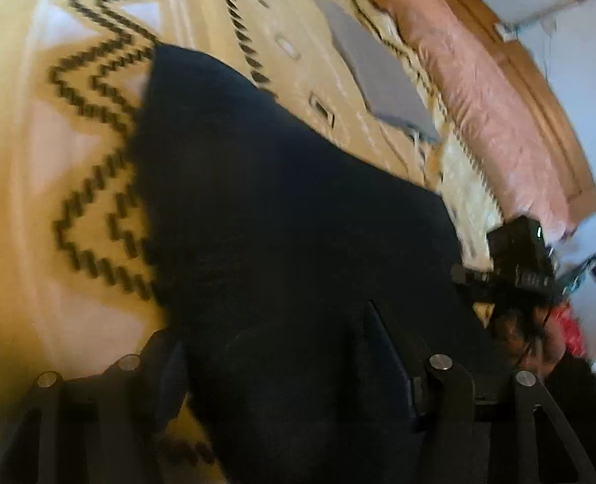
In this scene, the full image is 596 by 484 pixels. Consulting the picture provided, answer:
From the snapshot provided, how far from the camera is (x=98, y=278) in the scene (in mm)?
94

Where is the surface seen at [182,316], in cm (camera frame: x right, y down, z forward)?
(-4.7, 3.1, 12.0)

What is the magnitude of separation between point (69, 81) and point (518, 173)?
0.969 metres

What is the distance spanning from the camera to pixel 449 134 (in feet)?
2.442

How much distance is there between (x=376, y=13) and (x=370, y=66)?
0.538m

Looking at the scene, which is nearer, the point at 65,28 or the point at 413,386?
the point at 413,386

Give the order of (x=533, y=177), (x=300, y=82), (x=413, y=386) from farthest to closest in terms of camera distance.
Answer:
(x=533, y=177), (x=300, y=82), (x=413, y=386)

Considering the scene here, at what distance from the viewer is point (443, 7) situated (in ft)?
2.768

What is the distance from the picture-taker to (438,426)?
59mm

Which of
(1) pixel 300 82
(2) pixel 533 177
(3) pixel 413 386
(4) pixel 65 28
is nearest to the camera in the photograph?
(3) pixel 413 386

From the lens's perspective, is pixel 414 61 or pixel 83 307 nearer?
pixel 83 307

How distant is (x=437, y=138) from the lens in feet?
2.129

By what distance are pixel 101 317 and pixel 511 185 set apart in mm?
928

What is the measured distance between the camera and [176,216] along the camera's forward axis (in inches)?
5.37

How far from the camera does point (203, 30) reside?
0.206m

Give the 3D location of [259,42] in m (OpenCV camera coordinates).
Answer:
(-0.039, -0.205, 0.268)

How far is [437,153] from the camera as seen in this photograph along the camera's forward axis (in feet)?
2.091

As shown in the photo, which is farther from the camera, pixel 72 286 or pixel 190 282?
pixel 190 282

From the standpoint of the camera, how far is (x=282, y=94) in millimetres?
258

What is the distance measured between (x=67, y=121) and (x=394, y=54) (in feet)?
3.060

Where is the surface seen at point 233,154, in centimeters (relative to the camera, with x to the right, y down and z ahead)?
(-3.6, -4.8, 16.5)

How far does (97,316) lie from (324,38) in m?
0.530

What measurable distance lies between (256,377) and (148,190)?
96 mm
